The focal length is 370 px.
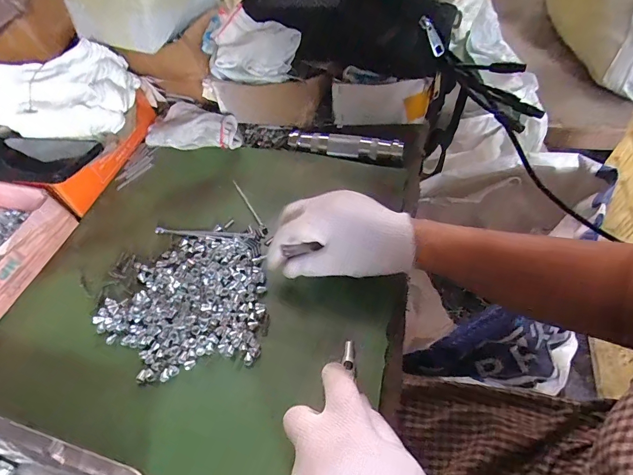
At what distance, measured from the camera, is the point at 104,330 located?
0.337m

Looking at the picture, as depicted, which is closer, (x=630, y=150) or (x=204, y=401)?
(x=204, y=401)

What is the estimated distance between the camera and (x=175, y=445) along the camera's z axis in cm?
27.8

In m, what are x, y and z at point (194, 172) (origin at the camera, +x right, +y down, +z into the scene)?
(-0.148, -0.079, 0.443)

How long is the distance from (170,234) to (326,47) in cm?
28.6

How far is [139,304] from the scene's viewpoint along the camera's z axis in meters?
0.344

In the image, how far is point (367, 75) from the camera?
0.442 metres

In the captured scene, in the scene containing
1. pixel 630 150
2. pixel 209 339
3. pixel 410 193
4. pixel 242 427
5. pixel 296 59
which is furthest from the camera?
pixel 630 150

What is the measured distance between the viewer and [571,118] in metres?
0.990

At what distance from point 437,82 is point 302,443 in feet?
1.331

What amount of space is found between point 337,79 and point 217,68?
0.467ft

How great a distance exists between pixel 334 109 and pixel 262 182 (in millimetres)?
136

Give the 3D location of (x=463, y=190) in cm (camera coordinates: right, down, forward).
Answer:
(24.7, -8.0, 61.6)

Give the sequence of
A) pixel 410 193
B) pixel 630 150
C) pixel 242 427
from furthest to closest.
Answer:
pixel 630 150
pixel 410 193
pixel 242 427

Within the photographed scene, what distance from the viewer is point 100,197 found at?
0.435 meters

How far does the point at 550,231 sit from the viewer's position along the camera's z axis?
55.6cm

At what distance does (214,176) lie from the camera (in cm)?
43.5

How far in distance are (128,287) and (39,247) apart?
0.342 feet

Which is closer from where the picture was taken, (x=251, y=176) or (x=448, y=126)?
(x=251, y=176)

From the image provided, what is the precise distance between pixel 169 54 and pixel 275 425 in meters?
0.430

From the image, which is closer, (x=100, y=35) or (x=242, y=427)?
(x=242, y=427)

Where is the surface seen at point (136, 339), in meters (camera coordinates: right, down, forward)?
(-0.161, 0.091, 0.328)

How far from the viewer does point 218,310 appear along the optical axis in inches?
13.27
